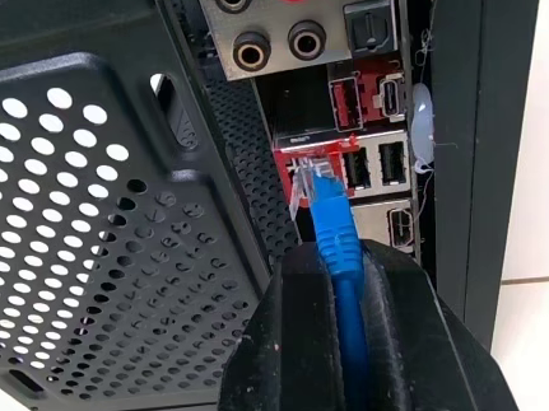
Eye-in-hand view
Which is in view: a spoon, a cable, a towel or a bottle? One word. Cable
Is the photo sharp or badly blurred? Fairly sharp
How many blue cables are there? There is one blue cable.
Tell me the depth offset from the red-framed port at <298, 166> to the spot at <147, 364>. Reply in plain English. The depth of the spot at <147, 364> exceeds that of the red-framed port at <298, 166> by 6.6 centimetres.
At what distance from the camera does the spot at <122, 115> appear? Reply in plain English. The spot at <122, 115> has a depth from the camera of 11.2 centimetres.
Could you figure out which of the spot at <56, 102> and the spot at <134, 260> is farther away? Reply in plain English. In this photo, of the spot at <56, 102> and the spot at <134, 260>, the more distant one is the spot at <134, 260>.
